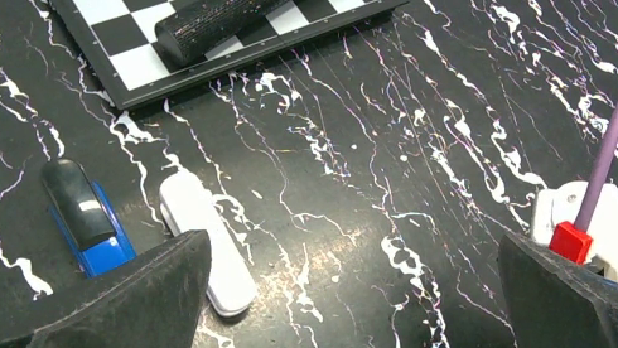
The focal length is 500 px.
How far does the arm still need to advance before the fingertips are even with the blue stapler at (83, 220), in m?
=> 0.102 metres
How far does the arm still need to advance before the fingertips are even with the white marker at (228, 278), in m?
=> 0.086 metres
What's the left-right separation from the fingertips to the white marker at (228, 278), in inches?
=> left 3.5 inches
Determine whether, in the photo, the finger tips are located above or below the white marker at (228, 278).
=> above
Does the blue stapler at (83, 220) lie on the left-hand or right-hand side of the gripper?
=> left
